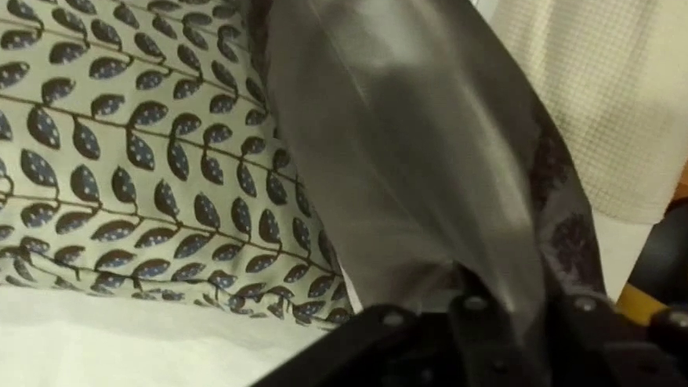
Which of the spot at (650,352) or the spot at (222,254) is the shorter distance from the camera? Use a full sentence. In this photo, of the spot at (650,352) and the spot at (222,254), the one closer to the camera is the spot at (650,352).
In this picture, how far from the camera is the spot at (178,70)? Report lengths in inches. Use a full sentence. The picture puts the spot at (178,70) at a depth of 13.2 in.
Camera-to-spot at (303,339) range? Report lengths in inches. Use a full sentence. The spot at (303,339) lies at roughly 16.6 in from the camera.
What distance separates the spot at (150,218) from the camera? Report lengths in inches. Use a full sentence. The depth of the spot at (150,218) is 12.4 in.
What is the depth value of the spot at (139,76)? Report lengths in inches. Use a full sentence. From the lens, the spot at (139,76) is about 12.6 in away.
How long would a straight line from the spot at (150,218) to the spot at (162,31) be? Report lengths in inches. Use a full sentence. The spot at (150,218) and the spot at (162,31) are 4.4 in apart.
i need the depth for the spot at (162,31)
Report lengths in inches. Use a full sentence. Relative to the camera, the spot at (162,31) sits at a depth of 13.6 in.
